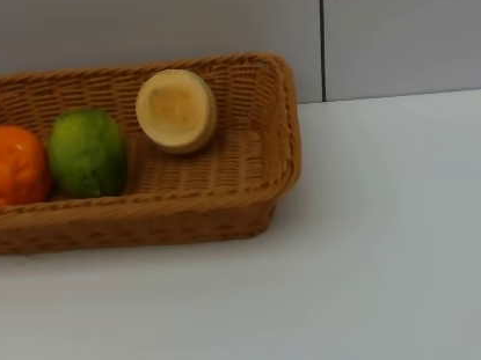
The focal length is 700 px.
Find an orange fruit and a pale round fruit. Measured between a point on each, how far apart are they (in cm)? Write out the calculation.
Orange fruit: at (1, 167), depth ≈ 51.9 cm
Pale round fruit: at (177, 108), depth ≈ 57.0 cm
Gap in the image plane ≈ 13.4 cm
Depth gap = 57.0 − 51.9 = 5.1 cm
Straight-line distance = √(gap in the image plane² + depth gap²) = √(13.4² + 5.1²) = 14.3 cm
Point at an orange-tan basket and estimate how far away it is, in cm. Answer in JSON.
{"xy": [205, 207], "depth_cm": 48.4}
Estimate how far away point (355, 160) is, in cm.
61.0
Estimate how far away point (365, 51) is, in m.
0.630
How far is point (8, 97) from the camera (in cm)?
60.6
